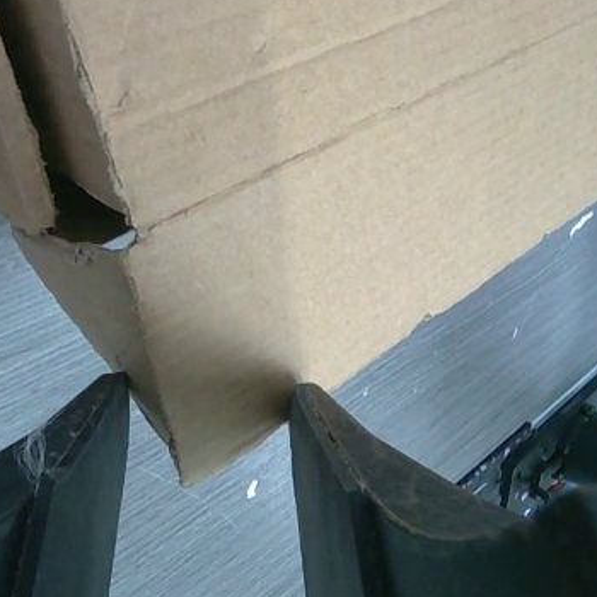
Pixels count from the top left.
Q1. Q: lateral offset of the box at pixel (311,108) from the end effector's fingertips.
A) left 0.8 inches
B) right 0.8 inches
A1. B

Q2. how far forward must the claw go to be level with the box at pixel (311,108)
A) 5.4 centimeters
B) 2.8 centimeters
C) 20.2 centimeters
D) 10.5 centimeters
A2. B

